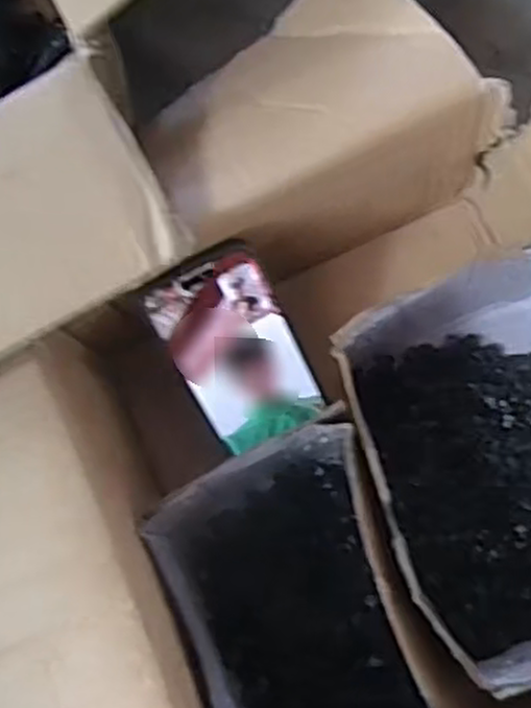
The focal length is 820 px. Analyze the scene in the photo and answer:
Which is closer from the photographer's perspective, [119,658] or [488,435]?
[119,658]

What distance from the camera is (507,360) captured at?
1.692ft

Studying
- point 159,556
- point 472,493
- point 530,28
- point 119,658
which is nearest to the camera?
point 119,658

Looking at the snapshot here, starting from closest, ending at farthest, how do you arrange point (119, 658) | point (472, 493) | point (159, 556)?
point (119, 658) < point (159, 556) < point (472, 493)

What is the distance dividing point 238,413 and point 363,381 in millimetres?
85

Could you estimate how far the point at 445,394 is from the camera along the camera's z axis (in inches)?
19.68

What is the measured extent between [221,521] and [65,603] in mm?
139

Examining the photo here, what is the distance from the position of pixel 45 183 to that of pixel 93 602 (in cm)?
21.0

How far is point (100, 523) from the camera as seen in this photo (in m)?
0.400

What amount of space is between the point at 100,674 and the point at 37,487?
0.095 meters

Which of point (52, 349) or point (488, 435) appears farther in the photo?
point (488, 435)

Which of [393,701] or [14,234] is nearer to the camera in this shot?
[14,234]

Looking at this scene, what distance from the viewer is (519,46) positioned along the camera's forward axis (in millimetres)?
586

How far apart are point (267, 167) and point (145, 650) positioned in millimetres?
250

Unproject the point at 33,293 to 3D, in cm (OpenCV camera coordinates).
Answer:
(-11.3, -2.9, 40.2)

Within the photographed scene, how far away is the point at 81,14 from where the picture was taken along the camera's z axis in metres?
0.448

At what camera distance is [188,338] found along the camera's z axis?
1.528 ft

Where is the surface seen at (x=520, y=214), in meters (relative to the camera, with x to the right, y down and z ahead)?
(0.160, -0.087, 0.511)

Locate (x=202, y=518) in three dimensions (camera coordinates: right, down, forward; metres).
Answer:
(-0.040, 0.105, 0.516)

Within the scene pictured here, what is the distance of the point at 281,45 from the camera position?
501 mm

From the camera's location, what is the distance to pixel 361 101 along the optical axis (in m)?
0.441

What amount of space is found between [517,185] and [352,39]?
132mm

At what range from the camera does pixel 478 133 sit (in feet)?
1.533
